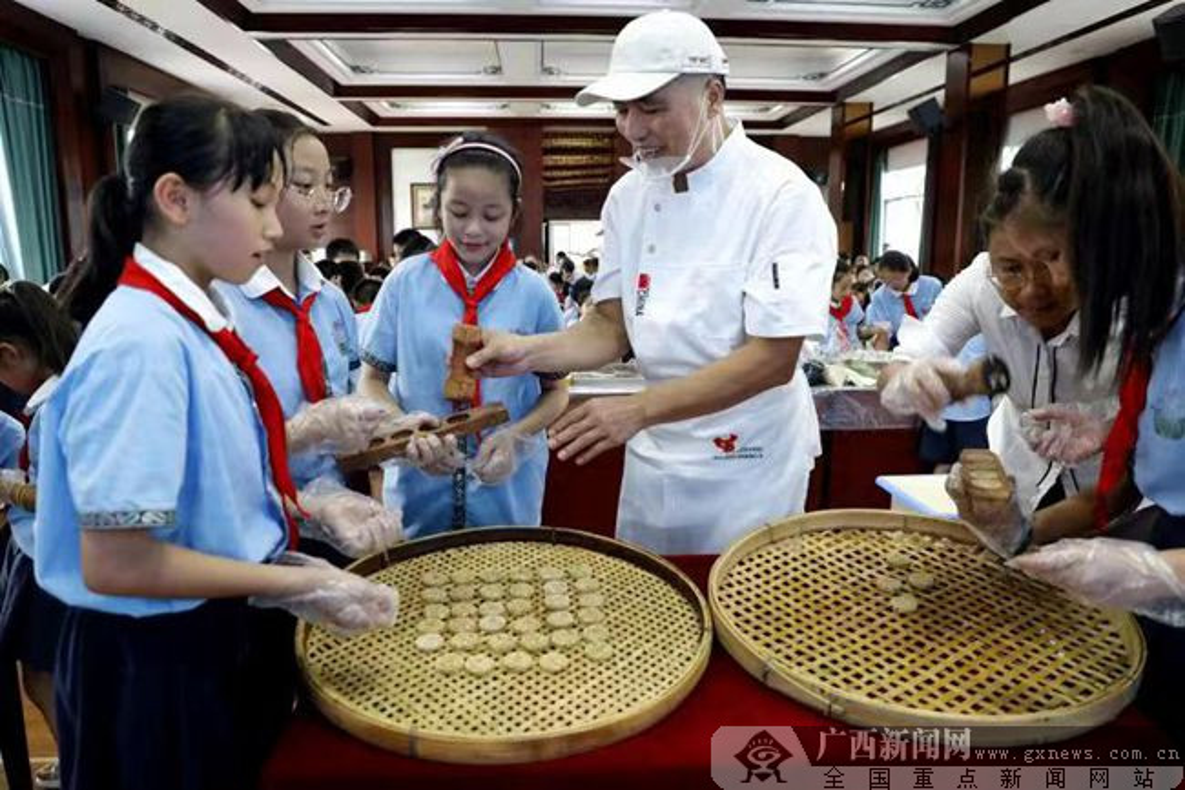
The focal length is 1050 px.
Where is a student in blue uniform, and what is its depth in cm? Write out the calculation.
Pixel: (1145, 316)
Opposite edges: (1091, 86), (1178, 743)
Size in pixels = sqrt((1178 - 1091)^2 + (743 - 86)^2) = 663 px
True size ≈ 90.1 cm
Depth = focal length * true size / size in pixels = 1050 * 90.1 / 663 = 142.7 cm
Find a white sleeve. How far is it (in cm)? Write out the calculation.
Pixel: (792, 267)
Opposite edges: (781, 336), (804, 185)
Size in pixels = sqrt((804 - 781)^2 + (336 - 185)^2) = 153 px
True size ≈ 27.4 cm
Depth = focal length * true size / size in pixels = 1050 * 27.4 / 153 = 188.0 cm
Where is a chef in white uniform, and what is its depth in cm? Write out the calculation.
Pixel: (695, 303)
Opposite edges: (684, 15), (702, 551)
Size in pixels = sqrt((702 - 684)^2 + (551 - 15)^2) = 536 px
True size ≈ 99.7 cm
Depth = focal length * true size / size in pixels = 1050 * 99.7 / 536 = 195.3 cm
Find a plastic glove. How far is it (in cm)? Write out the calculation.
Pixel: (334, 597)
Opposite edges: (248, 599), (398, 613)
Size in pixels = sqrt((398 - 248)^2 + (613 - 599)^2) = 151 px
True size ≈ 19.4 cm
Depth = focal length * true size / size in pixels = 1050 * 19.4 / 151 = 134.9 cm
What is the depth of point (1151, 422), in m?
1.47
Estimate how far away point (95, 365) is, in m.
1.25
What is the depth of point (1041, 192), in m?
1.49
